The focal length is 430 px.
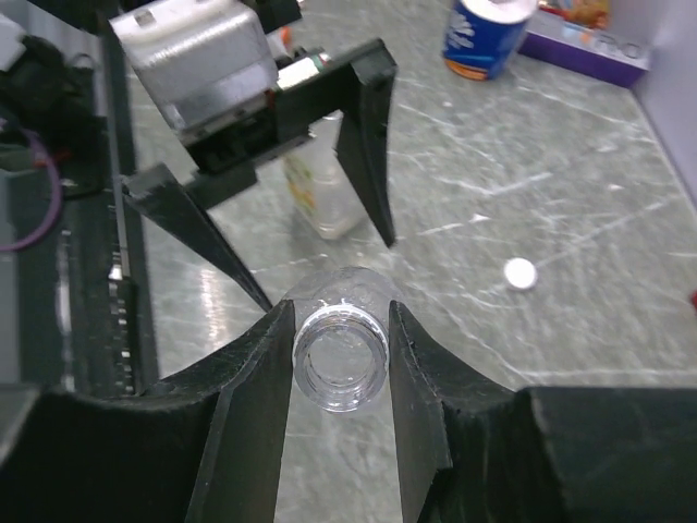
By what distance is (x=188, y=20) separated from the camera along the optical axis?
0.435 ft

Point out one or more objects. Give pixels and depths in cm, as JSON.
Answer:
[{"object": "small white round plastic cap", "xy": [522, 274], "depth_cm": 52.2}]

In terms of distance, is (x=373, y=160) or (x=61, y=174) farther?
(x=61, y=174)

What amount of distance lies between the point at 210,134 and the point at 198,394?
5.74 inches

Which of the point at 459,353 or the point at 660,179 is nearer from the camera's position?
the point at 459,353

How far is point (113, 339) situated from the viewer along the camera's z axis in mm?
490

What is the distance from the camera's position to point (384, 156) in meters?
0.248

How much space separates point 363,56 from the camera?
0.635ft

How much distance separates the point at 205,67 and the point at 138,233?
0.460 metres

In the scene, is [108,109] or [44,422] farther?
[108,109]

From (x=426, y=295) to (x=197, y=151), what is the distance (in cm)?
36.9

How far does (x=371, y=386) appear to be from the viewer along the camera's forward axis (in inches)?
6.04

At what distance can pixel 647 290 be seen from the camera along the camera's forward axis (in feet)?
1.740

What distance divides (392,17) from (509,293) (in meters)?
0.452

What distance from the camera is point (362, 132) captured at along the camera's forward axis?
0.224m

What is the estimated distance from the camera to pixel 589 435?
0.031 m

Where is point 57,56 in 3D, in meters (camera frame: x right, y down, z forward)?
(-0.343, -0.232, 0.485)

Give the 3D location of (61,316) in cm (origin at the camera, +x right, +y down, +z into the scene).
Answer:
(-34.3, 6.7, 49.3)
